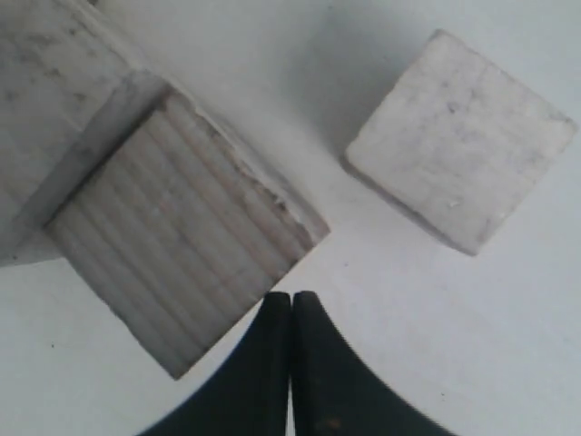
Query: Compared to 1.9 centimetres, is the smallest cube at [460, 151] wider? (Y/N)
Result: Y
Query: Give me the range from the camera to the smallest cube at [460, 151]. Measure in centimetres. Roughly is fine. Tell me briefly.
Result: The range from the camera to the smallest cube at [460, 151] is 11 centimetres.
